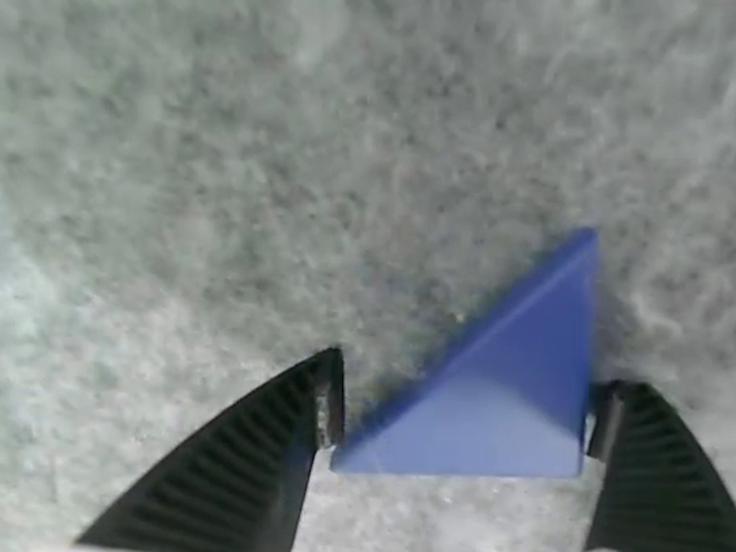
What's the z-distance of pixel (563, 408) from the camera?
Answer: 10.8cm.
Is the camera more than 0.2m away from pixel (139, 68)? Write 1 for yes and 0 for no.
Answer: 0
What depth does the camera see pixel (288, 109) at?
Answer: 9.7cm.
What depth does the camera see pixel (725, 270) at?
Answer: 10.0cm.
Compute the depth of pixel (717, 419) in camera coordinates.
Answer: 11.3cm.
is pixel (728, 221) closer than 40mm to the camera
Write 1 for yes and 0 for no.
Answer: 0
